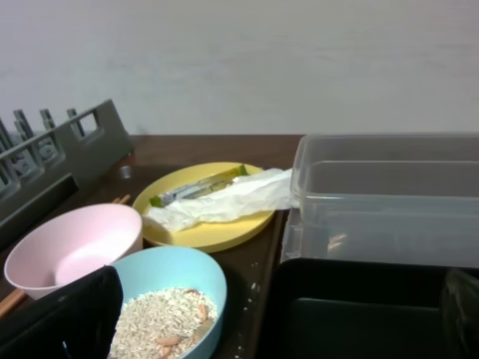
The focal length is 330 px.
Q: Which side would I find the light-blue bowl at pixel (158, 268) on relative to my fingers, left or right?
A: Left, judging by the image.
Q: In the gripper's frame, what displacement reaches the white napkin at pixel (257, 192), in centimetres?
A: Go 2.4 centimetres to the left, 10.6 centimetres down and 27.4 centimetres forward.
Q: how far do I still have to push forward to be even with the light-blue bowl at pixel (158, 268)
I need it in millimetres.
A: Still 158 millimetres.
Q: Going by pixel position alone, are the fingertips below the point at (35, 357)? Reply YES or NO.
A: NO.
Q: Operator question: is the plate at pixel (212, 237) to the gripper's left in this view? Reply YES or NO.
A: YES
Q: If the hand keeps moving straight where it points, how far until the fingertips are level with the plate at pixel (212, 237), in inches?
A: The plate at pixel (212, 237): 9.3 inches.
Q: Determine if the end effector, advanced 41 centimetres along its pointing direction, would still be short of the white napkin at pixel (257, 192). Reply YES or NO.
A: NO
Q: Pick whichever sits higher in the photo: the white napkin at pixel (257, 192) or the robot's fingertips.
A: In the photo, the white napkin at pixel (257, 192) appears higher than the robot's fingertips.
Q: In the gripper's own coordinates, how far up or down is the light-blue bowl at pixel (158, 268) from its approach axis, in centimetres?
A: The gripper should go 12.4 centimetres down.
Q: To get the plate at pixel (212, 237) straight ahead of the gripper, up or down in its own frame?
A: In the end effector's frame, the vertical direction toward the plate at pixel (212, 237) is down.
